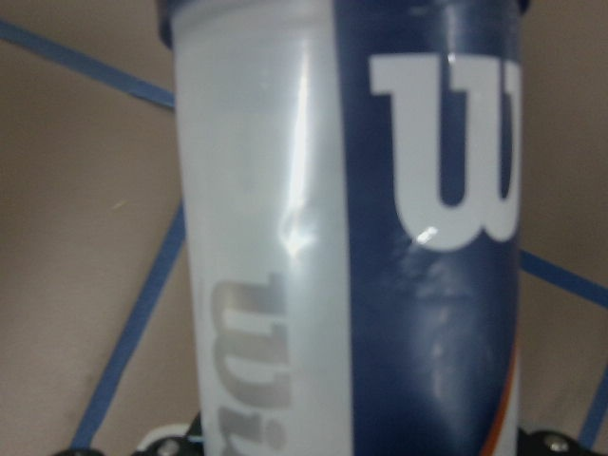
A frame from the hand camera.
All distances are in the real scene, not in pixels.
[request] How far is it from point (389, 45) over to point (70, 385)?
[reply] 21.7 centimetres
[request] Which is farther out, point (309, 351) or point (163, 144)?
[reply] point (163, 144)
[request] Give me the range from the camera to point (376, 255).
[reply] 10.5 centimetres
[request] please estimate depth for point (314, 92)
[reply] 9.4 centimetres
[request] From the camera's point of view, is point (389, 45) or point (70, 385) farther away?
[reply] point (70, 385)
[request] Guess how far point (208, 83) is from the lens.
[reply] 10.3 centimetres
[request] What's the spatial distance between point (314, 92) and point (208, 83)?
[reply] 2.7 centimetres
